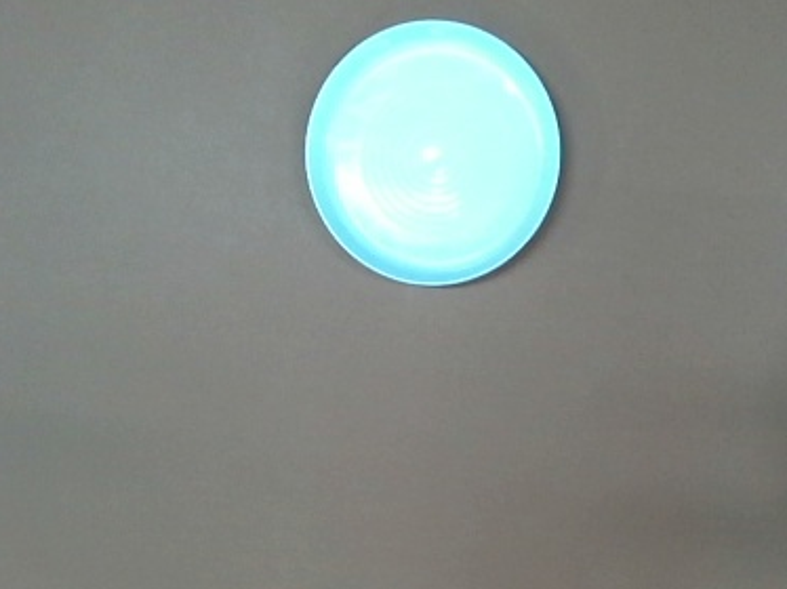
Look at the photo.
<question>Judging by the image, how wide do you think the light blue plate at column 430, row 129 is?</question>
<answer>roughly 18.5cm</answer>
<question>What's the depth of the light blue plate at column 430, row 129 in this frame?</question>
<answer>About 59.7cm.</answer>
